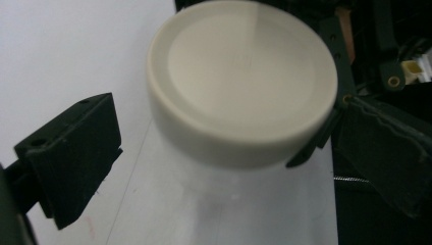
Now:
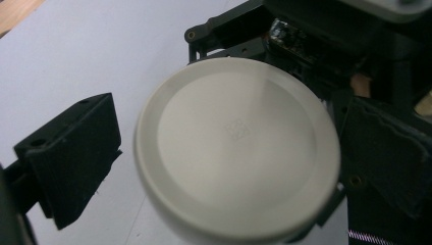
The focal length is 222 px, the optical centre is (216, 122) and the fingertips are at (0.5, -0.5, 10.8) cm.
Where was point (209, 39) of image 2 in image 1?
out of view
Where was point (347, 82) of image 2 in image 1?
[333, 10]
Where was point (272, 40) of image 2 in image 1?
out of view
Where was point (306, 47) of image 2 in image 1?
out of view
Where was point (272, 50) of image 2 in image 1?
out of view
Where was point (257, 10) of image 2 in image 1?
out of view
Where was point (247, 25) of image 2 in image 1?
out of view
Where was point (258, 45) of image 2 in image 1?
out of view
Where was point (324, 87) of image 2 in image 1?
[311, 19]
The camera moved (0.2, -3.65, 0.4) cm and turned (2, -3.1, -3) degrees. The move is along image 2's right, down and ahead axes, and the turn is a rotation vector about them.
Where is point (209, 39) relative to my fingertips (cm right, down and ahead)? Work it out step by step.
Match in image 1: out of view, so can't triangulate
Estimated depth ≈ 15.1 cm
Right of the camera = (x - centre x) × depth / focal length = (209 - 216) × 15.1 / 222 = -0.5 cm
Down from the camera = (y - centre y) × depth / focal length = (39 - 122) × 15.1 / 222 = -5.6 cm
From the fingertips = (right, down, depth) - fingertips = (-0.5, -5.6, 15.1) - (0.5, -0.5, 10.8) = (-1.0, -5.1, 4.3) cm
Between the fingers? no
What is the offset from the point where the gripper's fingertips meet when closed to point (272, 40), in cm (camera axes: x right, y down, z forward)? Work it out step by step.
Match in image 1: out of view, so can't triangulate
Estimated depth ≈ 12.0 cm
Right of the camera = (x - centre x) × depth / focal length = (272 - 216) × 12.0 / 222 = 3.0 cm
Down from the camera = (y - centre y) × depth / focal length = (40 - 122) × 12.0 / 222 = -4.4 cm
From the fingertips = (right, down, depth) - fingertips = (3.0, -4.4, 12.0) - (0.5, -0.5, 10.8) = (2.5, -3.9, 1.2) cm
Between the fingers? no
